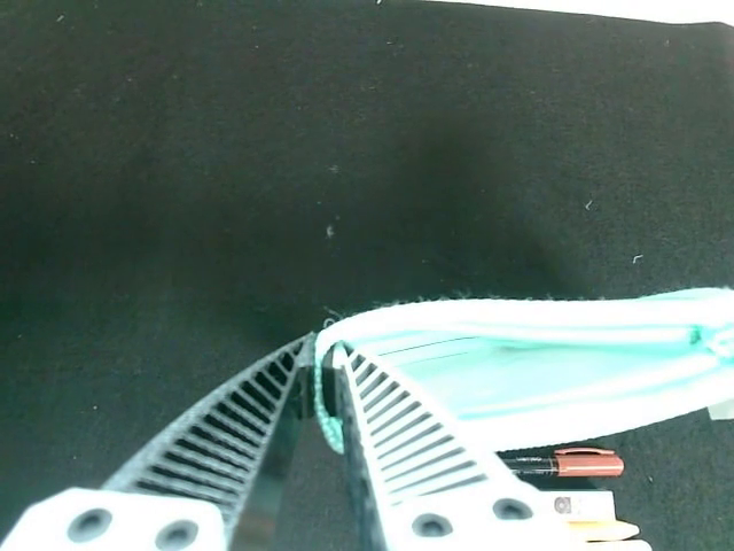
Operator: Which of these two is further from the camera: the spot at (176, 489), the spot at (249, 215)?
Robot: The spot at (249, 215)
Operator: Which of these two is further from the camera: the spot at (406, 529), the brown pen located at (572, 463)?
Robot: The brown pen located at (572, 463)
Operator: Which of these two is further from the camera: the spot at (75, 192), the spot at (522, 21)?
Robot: The spot at (522, 21)
